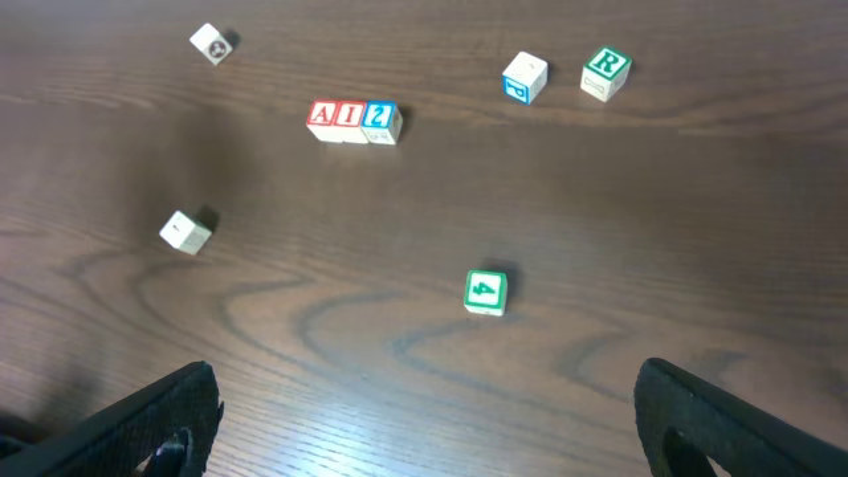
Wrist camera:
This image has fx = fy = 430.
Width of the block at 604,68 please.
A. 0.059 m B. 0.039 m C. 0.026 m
B
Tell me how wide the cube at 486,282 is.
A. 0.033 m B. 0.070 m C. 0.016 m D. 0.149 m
A
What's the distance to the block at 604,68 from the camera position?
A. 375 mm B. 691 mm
A
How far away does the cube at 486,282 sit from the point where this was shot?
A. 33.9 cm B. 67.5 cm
A
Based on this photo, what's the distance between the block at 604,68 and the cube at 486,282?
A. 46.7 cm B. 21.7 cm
B
